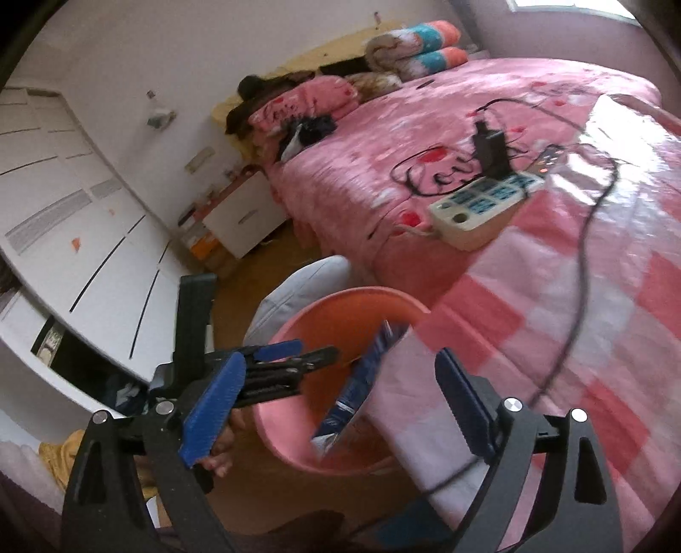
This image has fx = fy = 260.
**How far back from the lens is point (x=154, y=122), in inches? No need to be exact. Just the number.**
48

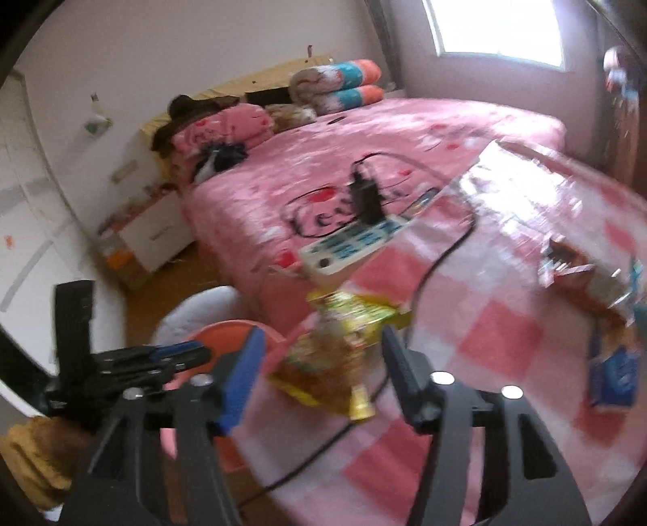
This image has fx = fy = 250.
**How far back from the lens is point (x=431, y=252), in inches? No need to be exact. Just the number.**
9

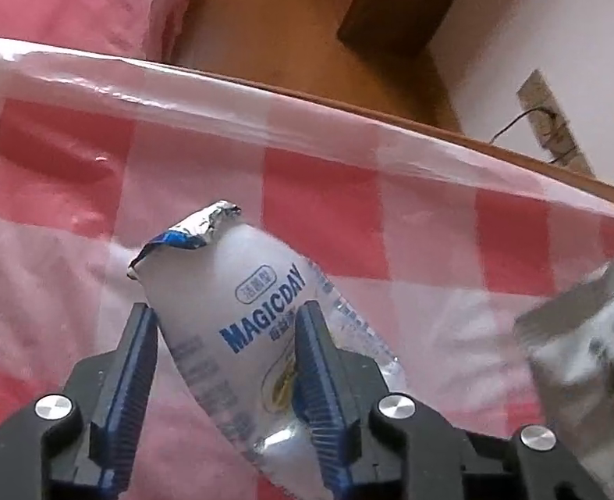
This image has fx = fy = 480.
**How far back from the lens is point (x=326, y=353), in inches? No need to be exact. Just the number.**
4

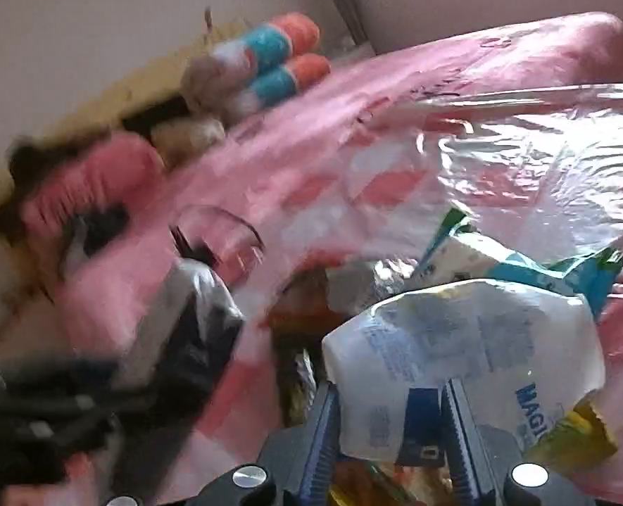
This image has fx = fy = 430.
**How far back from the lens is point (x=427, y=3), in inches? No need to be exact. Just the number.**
97

